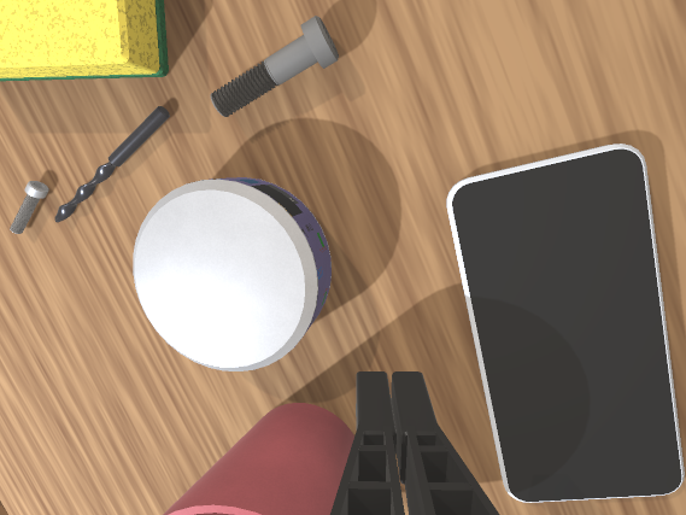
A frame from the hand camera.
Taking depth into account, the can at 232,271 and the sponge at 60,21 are 4.9 in apart.
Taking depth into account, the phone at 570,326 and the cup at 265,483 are 5.4 in apart.
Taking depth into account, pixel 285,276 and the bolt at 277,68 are 3.4 in apart.
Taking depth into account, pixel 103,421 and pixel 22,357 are 2.5 in apart.
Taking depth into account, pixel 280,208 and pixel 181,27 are 4.0 in apart.
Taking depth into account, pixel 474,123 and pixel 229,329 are 5.3 in apart.
